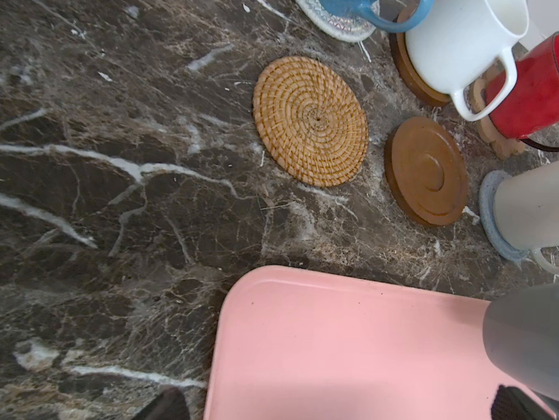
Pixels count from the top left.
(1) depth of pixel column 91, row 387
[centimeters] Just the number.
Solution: 18.1
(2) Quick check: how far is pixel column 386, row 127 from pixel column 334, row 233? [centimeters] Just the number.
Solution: 12.5
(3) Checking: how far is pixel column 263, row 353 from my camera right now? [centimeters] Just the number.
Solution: 20.8
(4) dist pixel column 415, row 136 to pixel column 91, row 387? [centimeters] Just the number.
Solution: 30.8
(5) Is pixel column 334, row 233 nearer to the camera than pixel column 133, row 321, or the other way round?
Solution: pixel column 133, row 321
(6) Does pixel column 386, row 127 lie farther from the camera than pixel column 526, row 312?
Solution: Yep
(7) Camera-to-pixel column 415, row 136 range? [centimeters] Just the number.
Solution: 29.9
